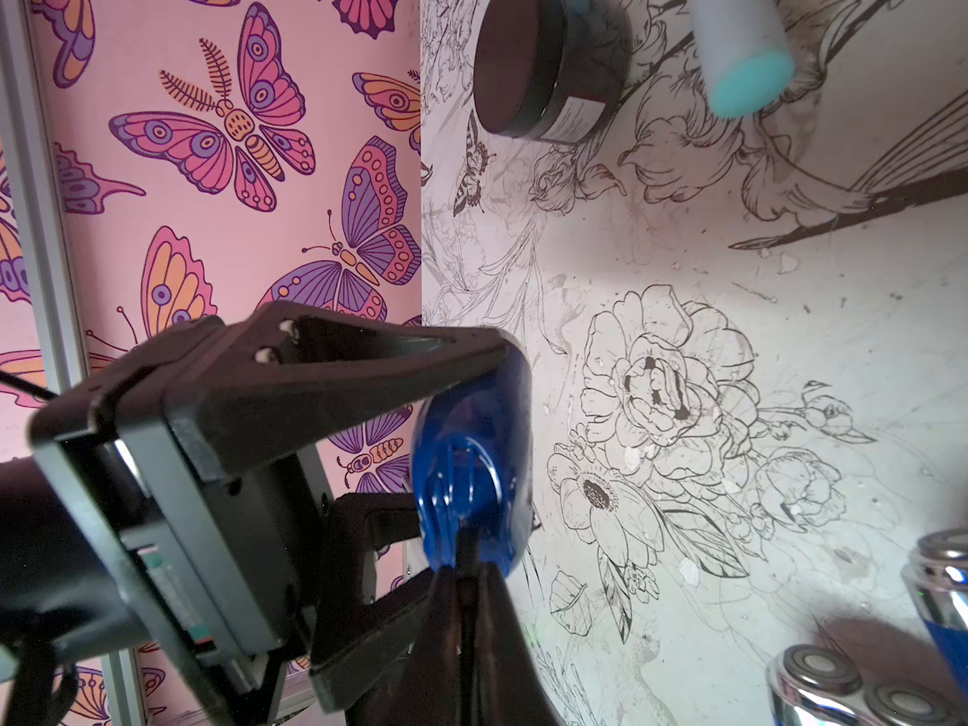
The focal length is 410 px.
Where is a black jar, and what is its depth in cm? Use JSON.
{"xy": [551, 62], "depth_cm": 19.8}
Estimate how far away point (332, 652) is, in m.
0.112
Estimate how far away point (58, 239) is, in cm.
42.3
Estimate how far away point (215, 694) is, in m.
0.105
